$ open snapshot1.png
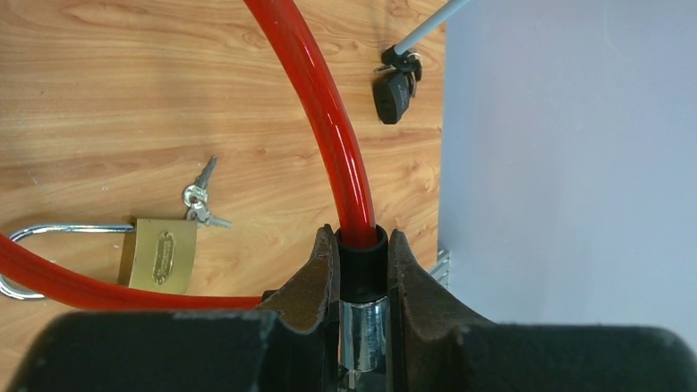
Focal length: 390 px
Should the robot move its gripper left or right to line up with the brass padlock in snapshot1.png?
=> Left
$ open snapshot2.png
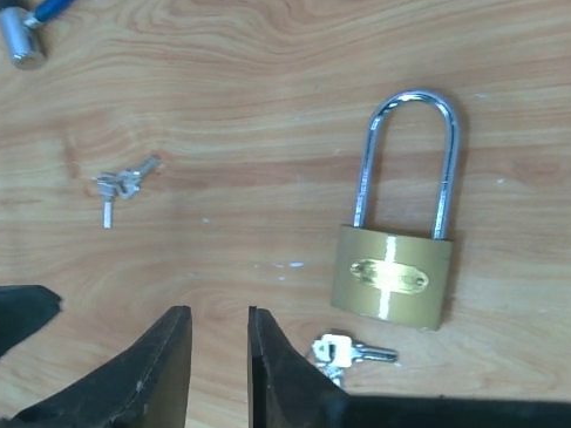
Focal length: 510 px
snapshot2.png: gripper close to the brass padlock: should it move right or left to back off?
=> Left
